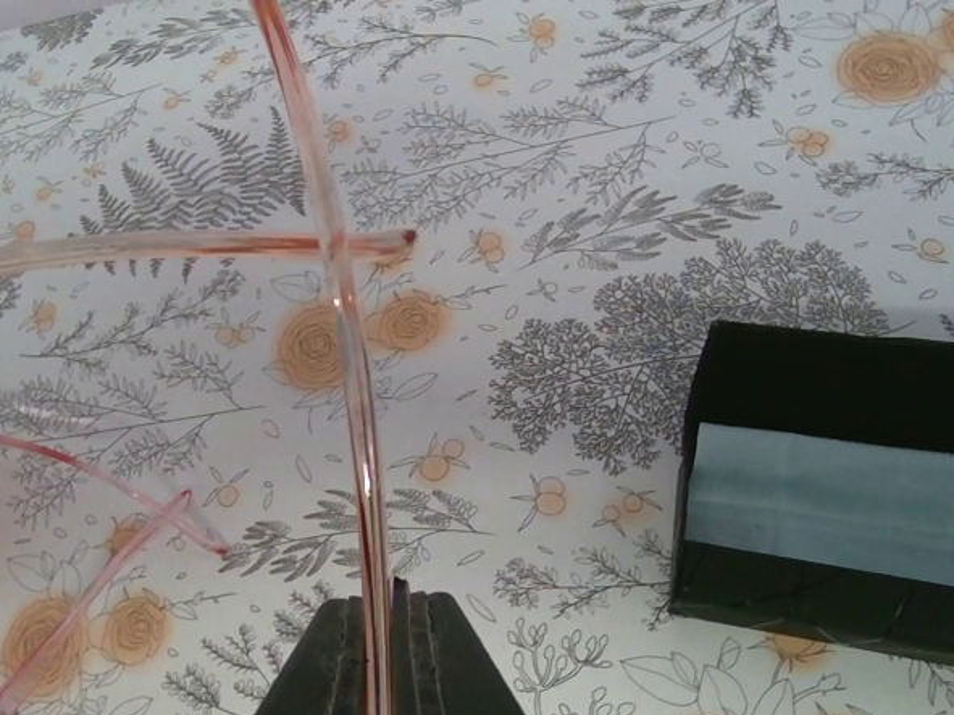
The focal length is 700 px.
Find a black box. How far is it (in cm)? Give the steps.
Pixel: (846, 547)
Endpoints: (862, 648), (888, 339)
Size in pixels = √((888 − 862)² + (648 − 339)²) = 310 px
Actual size ≈ 9.5 cm
Distance from the camera = focal length × actual size / size in pixels = 700 × 9.5 / 310 = 21.5 cm
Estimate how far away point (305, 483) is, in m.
0.290
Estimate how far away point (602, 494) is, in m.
0.263
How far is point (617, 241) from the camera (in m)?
0.301
